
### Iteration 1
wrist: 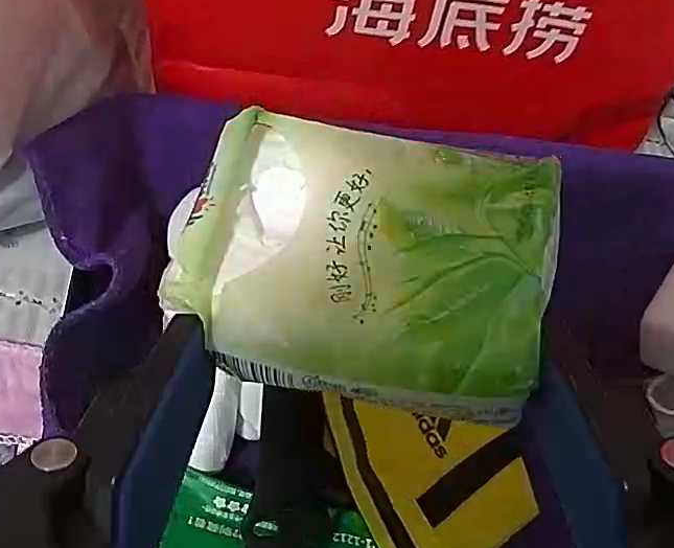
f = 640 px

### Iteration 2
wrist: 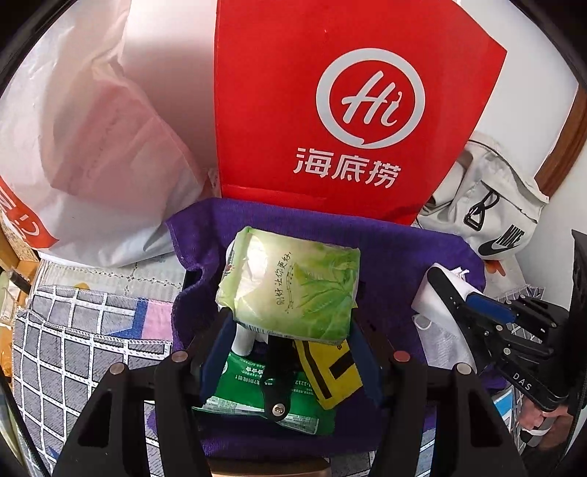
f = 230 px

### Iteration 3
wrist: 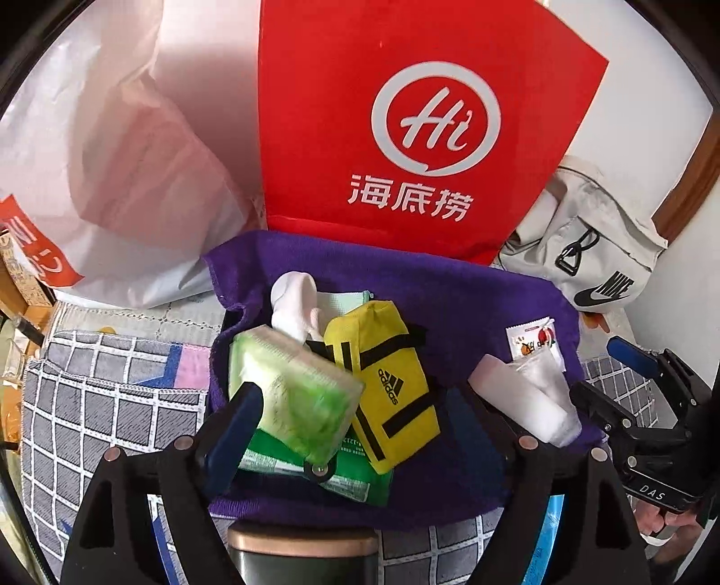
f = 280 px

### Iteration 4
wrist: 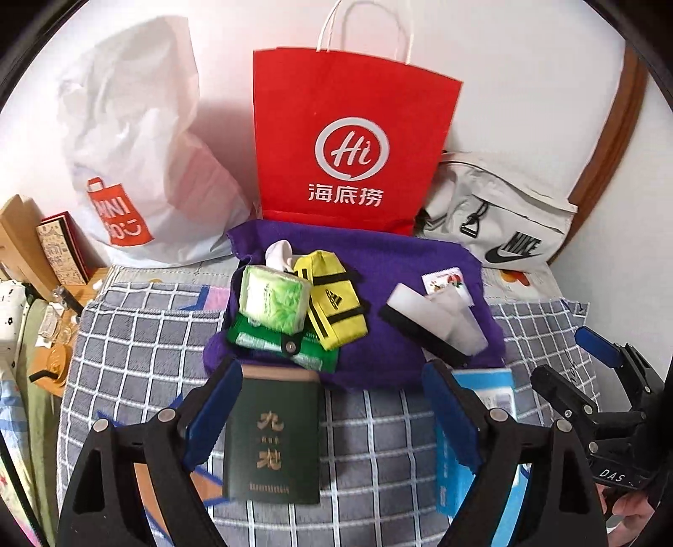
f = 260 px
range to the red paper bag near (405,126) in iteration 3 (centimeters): 14.2
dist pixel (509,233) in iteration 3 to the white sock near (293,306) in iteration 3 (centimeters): 20.3
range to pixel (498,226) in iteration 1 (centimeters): 11.6
